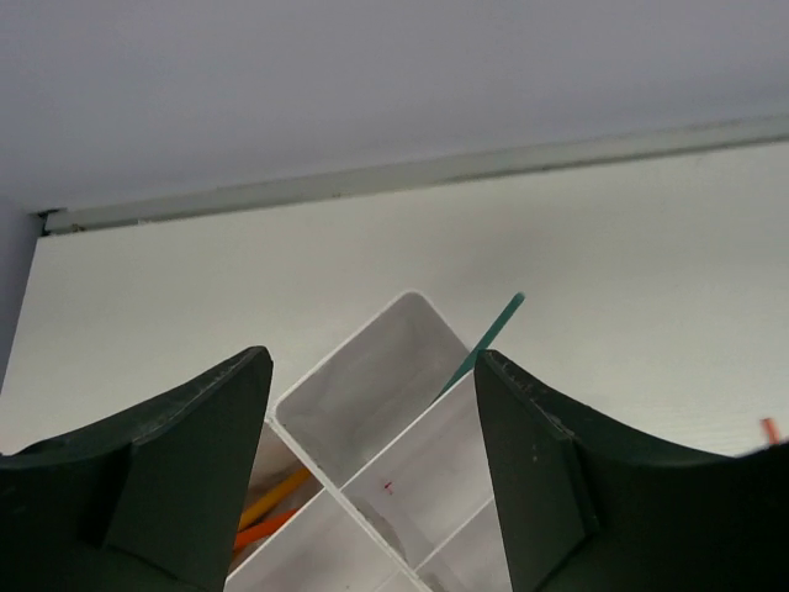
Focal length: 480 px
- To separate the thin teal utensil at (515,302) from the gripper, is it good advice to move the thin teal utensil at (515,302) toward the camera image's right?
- yes
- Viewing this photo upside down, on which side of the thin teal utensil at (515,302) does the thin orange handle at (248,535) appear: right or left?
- right
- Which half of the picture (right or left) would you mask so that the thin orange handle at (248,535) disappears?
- left
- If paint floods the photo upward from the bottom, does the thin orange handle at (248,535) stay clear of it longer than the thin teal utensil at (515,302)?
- no
